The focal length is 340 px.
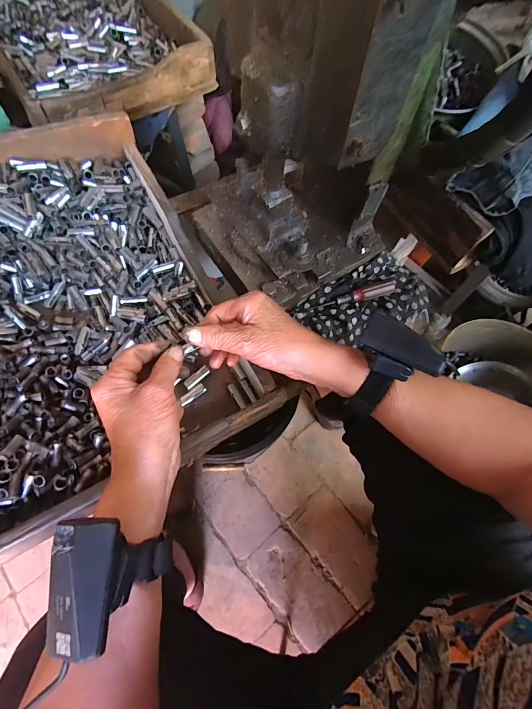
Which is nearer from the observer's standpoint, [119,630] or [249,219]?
[119,630]

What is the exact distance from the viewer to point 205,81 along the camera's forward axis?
61.6 cm

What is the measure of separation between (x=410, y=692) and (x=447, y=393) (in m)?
0.226

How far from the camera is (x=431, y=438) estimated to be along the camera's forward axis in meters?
0.293

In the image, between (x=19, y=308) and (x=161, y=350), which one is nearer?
(x=161, y=350)

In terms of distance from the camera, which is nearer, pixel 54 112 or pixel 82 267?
pixel 82 267

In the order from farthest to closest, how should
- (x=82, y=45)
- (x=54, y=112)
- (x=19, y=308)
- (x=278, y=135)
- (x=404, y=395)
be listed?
1. (x=82, y=45)
2. (x=54, y=112)
3. (x=19, y=308)
4. (x=278, y=135)
5. (x=404, y=395)

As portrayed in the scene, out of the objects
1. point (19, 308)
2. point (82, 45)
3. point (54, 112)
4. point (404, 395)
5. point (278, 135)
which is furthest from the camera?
point (82, 45)

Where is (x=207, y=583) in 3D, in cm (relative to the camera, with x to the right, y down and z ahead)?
(-11.5, 44.9, 67.1)

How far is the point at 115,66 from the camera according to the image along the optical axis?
61.1 centimetres

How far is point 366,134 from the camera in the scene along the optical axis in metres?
0.294

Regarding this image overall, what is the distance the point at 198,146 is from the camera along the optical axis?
843 millimetres

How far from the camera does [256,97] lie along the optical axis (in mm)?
310

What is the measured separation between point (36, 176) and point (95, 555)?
0.511 metres

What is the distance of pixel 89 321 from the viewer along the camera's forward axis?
1.506 ft

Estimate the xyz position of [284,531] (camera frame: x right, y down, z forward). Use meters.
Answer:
(0.038, 0.372, 0.719)

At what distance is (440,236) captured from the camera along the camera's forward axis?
51.5 cm

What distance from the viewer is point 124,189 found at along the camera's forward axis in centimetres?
49.9

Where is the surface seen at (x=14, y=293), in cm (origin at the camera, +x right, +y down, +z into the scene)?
(-33.8, -8.2, 46.1)

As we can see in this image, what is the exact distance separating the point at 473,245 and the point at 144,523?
0.518 meters

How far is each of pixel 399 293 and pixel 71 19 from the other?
0.840 meters

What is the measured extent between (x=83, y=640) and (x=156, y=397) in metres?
0.147

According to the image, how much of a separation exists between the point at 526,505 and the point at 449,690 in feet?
0.472
